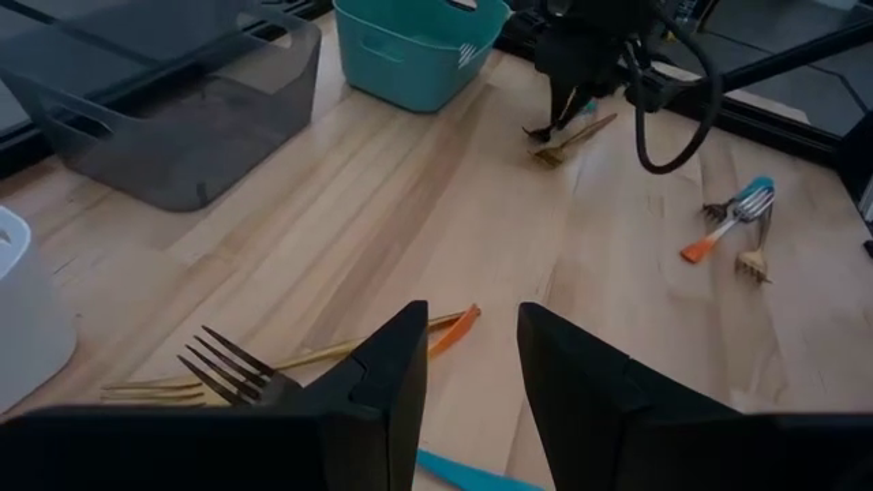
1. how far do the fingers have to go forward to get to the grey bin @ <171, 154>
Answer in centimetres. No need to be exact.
18 centimetres.
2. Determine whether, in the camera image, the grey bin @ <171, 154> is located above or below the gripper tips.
Above.
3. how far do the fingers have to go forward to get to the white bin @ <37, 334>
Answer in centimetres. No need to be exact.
8 centimetres.
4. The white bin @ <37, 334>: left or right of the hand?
Left.
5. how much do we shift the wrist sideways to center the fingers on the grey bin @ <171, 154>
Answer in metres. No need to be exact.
Left by 0.18 metres.
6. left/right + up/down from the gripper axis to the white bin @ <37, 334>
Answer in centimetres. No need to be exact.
Left by 20 centimetres; down by 5 centimetres.
